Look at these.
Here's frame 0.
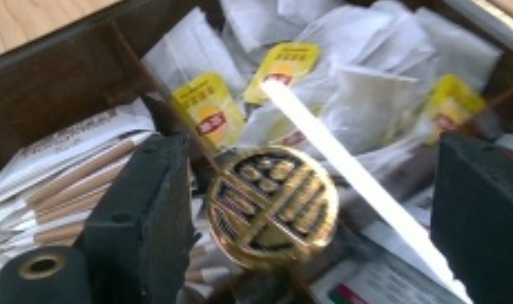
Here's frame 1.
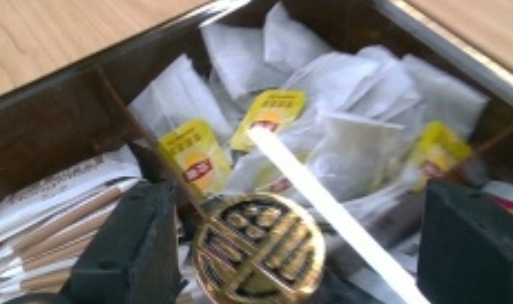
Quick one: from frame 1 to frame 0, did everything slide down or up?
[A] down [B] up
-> [B] up
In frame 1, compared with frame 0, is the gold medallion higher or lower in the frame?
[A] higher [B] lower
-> [B] lower
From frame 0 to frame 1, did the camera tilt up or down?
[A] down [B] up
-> [B] up
